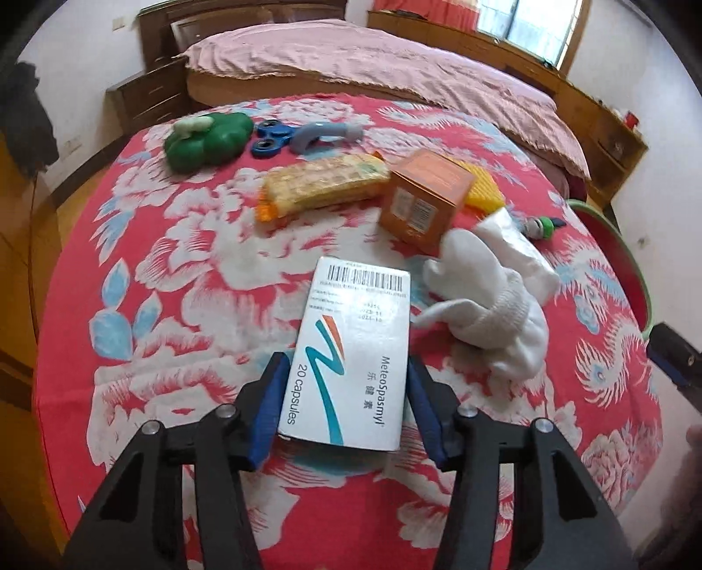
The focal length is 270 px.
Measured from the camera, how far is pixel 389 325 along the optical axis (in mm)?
119

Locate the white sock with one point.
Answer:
(492, 316)

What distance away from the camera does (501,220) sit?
0.524 feet

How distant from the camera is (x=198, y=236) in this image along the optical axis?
16.1 centimetres

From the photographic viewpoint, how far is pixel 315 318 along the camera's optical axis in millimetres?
120

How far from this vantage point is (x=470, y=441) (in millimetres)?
63

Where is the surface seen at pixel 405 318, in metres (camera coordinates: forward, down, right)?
(0.122, 0.013, 0.026)

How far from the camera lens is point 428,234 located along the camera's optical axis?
15.9 cm

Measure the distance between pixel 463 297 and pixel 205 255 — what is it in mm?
154

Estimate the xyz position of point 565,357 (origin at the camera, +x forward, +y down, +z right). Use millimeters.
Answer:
(139, 47, 153)

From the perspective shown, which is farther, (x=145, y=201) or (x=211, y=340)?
(x=145, y=201)

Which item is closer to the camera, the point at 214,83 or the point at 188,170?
the point at 188,170

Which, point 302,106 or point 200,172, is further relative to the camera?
point 302,106

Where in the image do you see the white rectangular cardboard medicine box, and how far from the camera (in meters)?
(351, 351), 0.112 meters

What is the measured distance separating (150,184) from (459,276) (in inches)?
10.50

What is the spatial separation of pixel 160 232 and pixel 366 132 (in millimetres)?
224

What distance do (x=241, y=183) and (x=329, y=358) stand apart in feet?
0.52

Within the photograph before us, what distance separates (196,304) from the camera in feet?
0.45

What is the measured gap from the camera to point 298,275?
6.02 inches
